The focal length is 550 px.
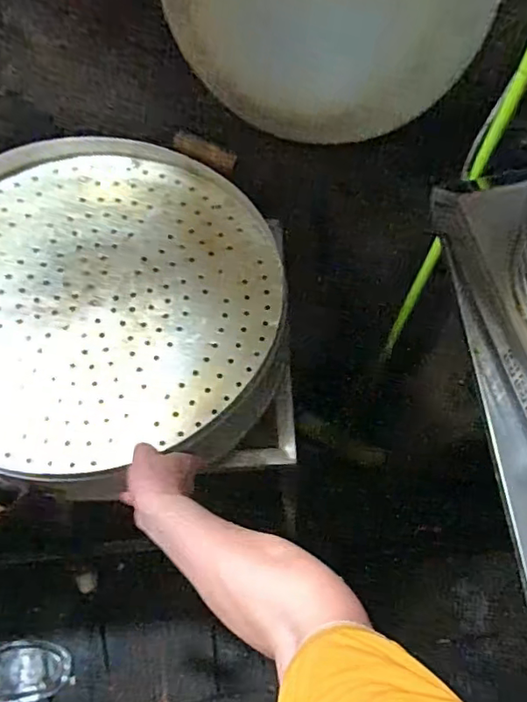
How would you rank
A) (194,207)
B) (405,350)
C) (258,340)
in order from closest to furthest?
(258,340)
(194,207)
(405,350)

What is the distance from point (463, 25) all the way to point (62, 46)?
526mm

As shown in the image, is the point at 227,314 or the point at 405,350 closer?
the point at 227,314

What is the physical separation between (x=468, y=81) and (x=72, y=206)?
593 millimetres

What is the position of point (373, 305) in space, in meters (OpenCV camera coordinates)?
(0.254, -0.082, 1.212)

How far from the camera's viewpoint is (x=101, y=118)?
920 mm

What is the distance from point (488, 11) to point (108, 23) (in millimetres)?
486

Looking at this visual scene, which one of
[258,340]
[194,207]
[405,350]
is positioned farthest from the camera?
[405,350]

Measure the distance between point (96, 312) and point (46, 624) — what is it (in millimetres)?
970

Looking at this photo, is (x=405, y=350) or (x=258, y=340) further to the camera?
(x=405, y=350)

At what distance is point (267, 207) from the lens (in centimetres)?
99.0

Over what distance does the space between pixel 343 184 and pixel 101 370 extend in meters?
0.51

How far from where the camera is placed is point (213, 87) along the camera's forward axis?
86.6 cm

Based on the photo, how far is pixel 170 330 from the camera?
2.578 ft

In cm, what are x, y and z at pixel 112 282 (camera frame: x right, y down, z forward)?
(-18.7, -7.6, 82.4)

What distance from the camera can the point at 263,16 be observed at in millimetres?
819

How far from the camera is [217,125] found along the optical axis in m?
0.90

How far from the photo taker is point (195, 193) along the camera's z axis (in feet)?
2.94

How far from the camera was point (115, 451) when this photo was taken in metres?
0.71

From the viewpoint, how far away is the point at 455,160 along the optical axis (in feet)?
3.01

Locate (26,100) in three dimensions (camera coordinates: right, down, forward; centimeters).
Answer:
(-30.2, -32.1, 91.3)

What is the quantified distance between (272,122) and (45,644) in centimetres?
126.6
